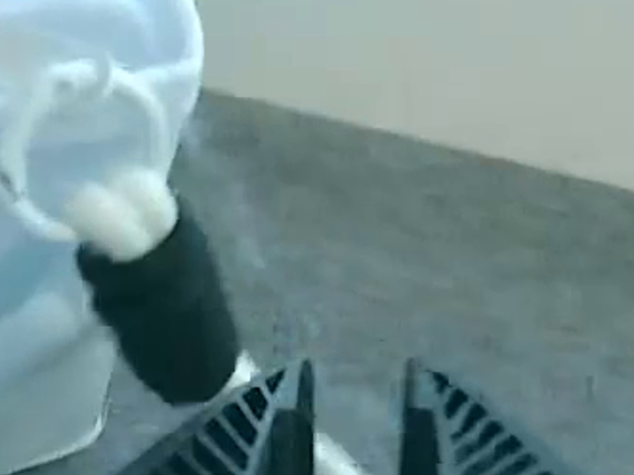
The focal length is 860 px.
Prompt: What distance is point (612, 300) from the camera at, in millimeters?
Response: 400mm, roughly.

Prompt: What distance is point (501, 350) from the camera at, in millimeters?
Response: 360mm, roughly.

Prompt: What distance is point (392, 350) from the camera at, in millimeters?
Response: 348mm, roughly.

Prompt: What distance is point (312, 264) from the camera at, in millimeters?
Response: 378mm, roughly.

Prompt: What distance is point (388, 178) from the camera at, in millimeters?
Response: 441mm, roughly.

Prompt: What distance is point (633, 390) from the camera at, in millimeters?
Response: 356mm, roughly.

